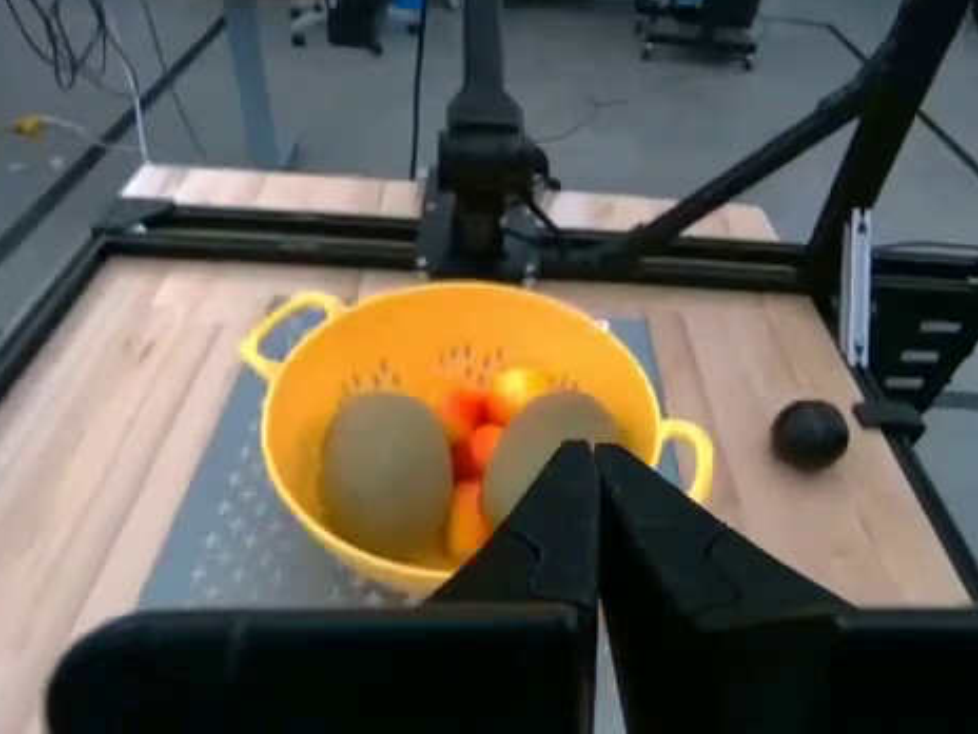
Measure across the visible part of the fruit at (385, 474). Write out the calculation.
True size ≈ 4.8 cm
Opposite edges: (323, 469), (451, 480)
Apparent size = √((451 − 323)² + (480 − 469)²) = 128 px
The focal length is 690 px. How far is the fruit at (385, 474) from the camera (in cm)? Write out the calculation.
Distance from the camera = focal length × true size / apparent size = 690 × 4.8 / 128 = 25.9 cm
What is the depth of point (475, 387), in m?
0.326
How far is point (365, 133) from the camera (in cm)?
270.6
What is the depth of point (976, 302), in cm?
74.3
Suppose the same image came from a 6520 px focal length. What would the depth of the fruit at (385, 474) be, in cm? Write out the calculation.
Distance from the camera = focal length × true size / apparent size = 6520 × 4.8 / 128 = 244.5 cm
